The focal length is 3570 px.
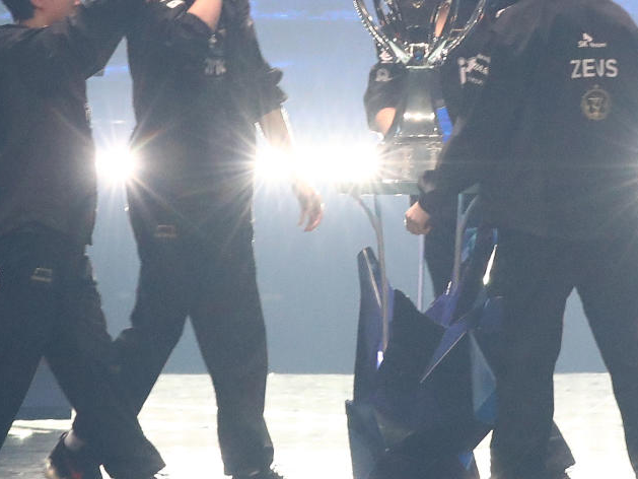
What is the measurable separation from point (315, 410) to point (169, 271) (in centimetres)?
446

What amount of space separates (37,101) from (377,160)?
904 millimetres

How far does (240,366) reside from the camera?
976cm

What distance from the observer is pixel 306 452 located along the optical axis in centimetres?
1185

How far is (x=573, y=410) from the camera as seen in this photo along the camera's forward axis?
1397 cm

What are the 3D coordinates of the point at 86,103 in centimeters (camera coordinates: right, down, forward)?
(-63, -37, 972)

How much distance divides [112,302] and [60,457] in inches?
550

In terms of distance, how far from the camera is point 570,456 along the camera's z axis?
9.80 metres

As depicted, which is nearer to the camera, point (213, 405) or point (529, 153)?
point (529, 153)

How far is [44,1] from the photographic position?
953 cm

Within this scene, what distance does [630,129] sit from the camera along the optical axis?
8.97 meters

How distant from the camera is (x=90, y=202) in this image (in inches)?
373

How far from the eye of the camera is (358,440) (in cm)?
953

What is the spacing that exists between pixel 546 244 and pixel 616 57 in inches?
19.7

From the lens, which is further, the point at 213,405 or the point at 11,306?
the point at 213,405

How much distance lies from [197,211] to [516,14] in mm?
1081

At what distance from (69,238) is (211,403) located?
5.18 m

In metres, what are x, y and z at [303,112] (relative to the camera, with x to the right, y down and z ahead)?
(-0.18, -1.48, 41.62)

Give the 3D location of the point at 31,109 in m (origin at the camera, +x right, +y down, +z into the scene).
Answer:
(-0.75, -0.34, 9.33)

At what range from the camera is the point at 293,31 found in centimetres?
4204
